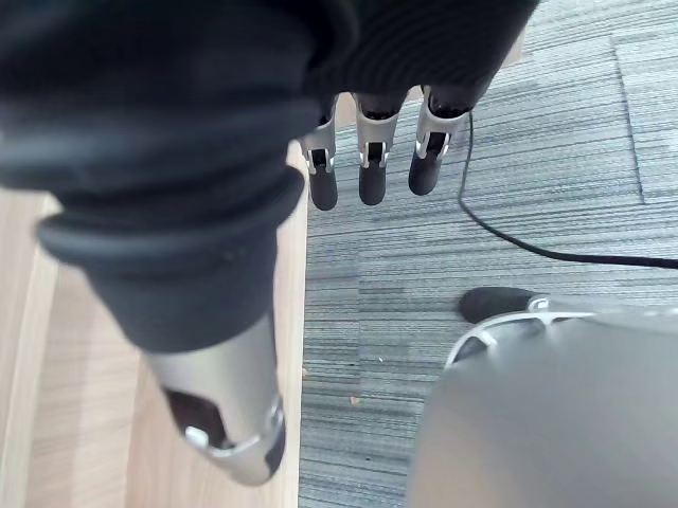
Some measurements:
(1) From the camera, how far is the grey carpet located at 408,328, in centimeters? Digits only.
Solution: 57.3
(2) From the camera, how far is pixel 502,383, in centimeters? Digits only.
Solution: 19.0
(3) From the camera, how far is pixel 281,79, in centimeters? Digits only.
Solution: 6.0
(4) From the camera, how far is pixel 469,269, in centimeters? Digits only.
Solution: 55.5
(5) From the camera, how far is pixel 613,69, in centimeters? Digits only.
Solution: 52.8
